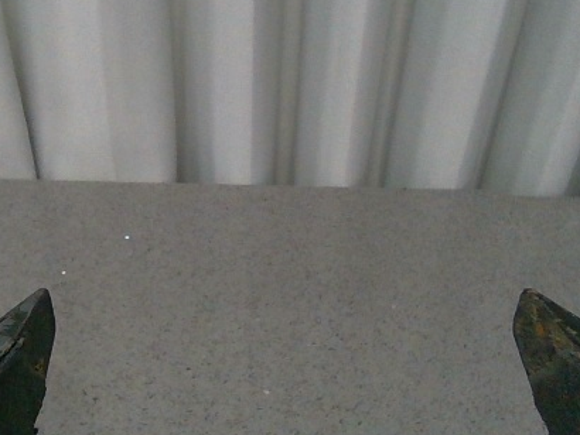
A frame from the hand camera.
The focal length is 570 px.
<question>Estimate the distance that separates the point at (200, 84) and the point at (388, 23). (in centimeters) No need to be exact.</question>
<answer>About 22 centimetres.</answer>
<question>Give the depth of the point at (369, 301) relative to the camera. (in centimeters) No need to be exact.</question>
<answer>54 centimetres.</answer>
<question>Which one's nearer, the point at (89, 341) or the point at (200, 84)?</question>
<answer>The point at (89, 341) is closer.</answer>
